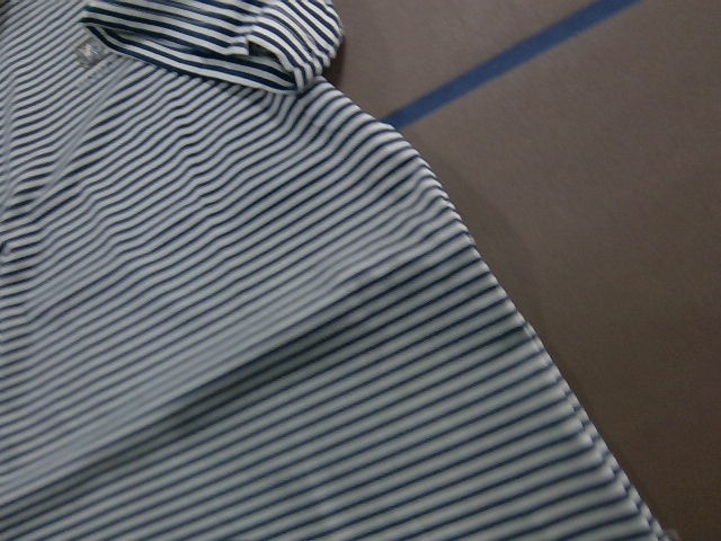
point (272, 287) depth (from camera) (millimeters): 242
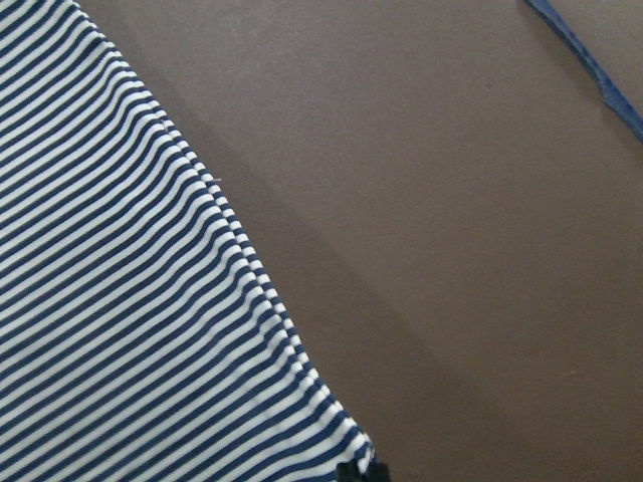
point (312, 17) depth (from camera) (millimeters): 221
